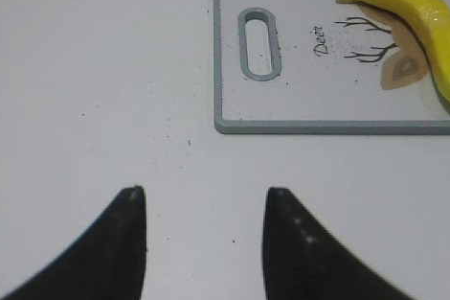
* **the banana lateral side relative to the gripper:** right
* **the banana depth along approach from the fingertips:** 34.6 cm
